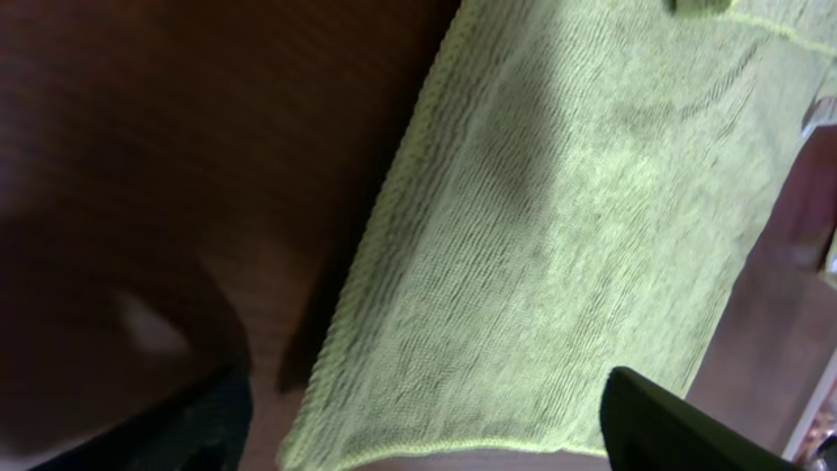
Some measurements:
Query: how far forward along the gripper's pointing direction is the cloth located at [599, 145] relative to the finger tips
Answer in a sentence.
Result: The forward offset of the cloth located at [599, 145] from the gripper's fingertips along the tool axis is 8.5cm.
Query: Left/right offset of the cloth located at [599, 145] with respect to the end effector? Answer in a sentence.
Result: To be in line with the cloth located at [599, 145], the fingertips should slide 6.7cm right.
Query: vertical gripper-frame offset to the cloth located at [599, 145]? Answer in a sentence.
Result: In the gripper frame, the vertical correction needed to align with the cloth located at [599, 145] is 3.3cm up.
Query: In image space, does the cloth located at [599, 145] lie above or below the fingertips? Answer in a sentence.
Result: The cloth located at [599, 145] appears above the fingertips in the camera image.
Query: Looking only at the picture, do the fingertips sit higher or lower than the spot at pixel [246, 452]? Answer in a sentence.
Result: In the picture, the fingertips appear higher than the spot at pixel [246, 452].
